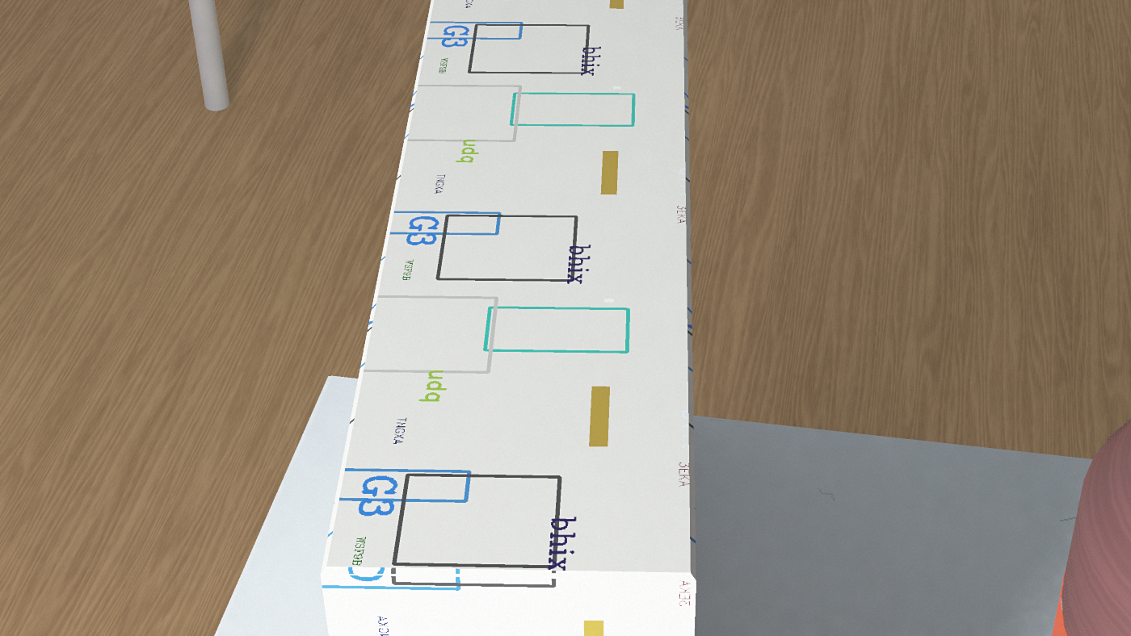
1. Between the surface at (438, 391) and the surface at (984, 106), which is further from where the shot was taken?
surface at (984, 106)
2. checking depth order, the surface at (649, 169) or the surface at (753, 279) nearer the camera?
surface at (649, 169)
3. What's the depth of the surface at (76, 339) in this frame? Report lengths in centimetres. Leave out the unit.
190
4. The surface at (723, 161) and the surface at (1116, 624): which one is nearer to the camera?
surface at (1116, 624)
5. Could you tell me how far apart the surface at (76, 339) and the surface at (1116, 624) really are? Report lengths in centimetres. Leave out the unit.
171
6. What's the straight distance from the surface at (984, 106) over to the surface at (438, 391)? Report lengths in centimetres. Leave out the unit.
198
